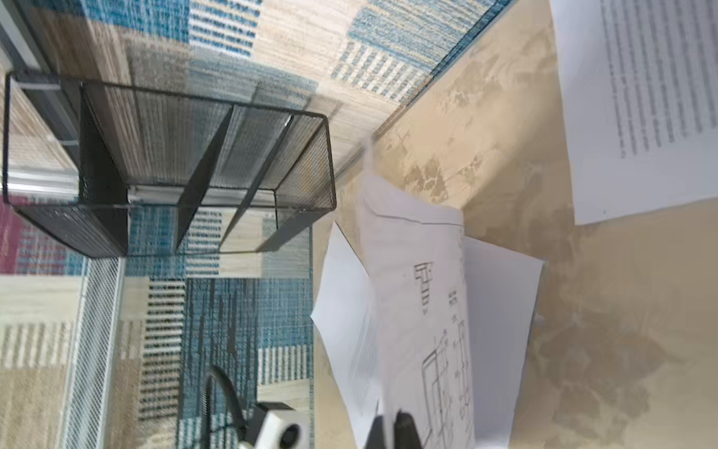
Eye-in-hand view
Input: Let me know the depth of the point at [374, 413]. Use m. No need to be exact. Digits only.
Output: 0.48
Input: From the camera, how far is the point at [346, 406], in m? No need to be exact. Digits only.
Output: 0.58
Input: Estimate how far from the lens the point at [437, 448] is. Use m. No need to be exact. Digits only.
Output: 0.12
Input: What's the length of the vector from the point at [220, 326] to the point at [125, 307], in m? No need to be exact. Digits only.
Output: 0.17
Input: Next, the distance between the point at [346, 406] and the point at [151, 92]. Use m. No need to be exact. Digits only.
Output: 0.48
Input: distance camera the point at [125, 307]
Use m. No need to be exact. Digits only.
Output: 0.72
